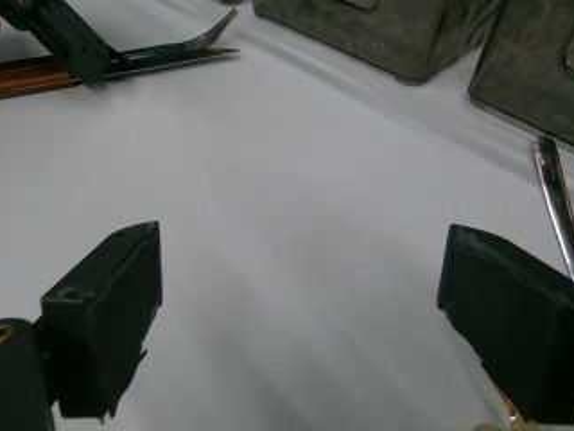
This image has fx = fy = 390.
Question: How do the spot at pixel (373, 354) and the slim metal utensil located at (558, 207) compare, which is closer to the camera?
Answer: spot at pixel (373, 354)

Question: distance from camera to the spot at pixel (487, 277) in cm?
Answer: 8.3

Question: In this picture, how far from the camera is the spot at pixel (38, 413) in cm?
Answer: 4.3

Question: Which one's further back, the spot at pixel (103, 370) or the spot at pixel (26, 212)?
Answer: spot at pixel (26, 212)

Question: Of the spot at pixel (110, 369) and the spot at pixel (176, 246), which sits deeper in the scene?
Answer: spot at pixel (176, 246)

